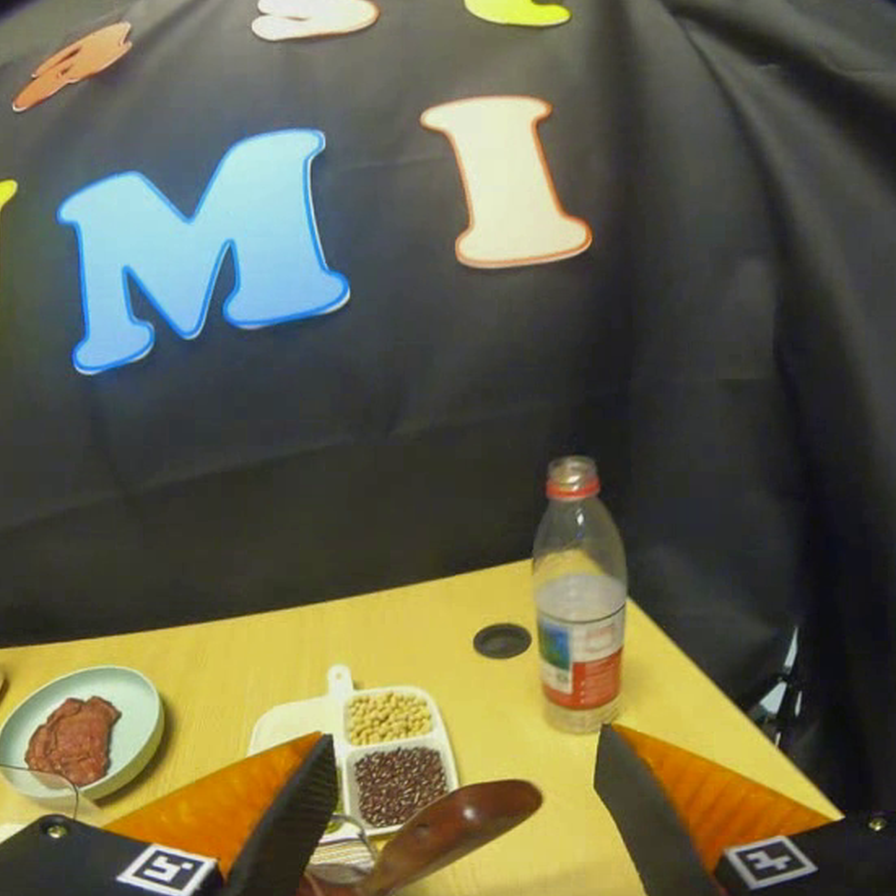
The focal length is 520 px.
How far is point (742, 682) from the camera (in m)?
0.64
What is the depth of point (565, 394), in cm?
61.1
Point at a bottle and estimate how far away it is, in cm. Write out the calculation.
Location: (581, 565)
Edges: (536, 596), (625, 592)
Size in pixels = √((625 - 536)² + (596 - 592)²) = 89 px
Real size ≈ 5.6 cm
Depth = focal length · real size / size in pixels = 520 · 5.6 / 89 = 32.7 cm
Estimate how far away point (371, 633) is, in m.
0.53
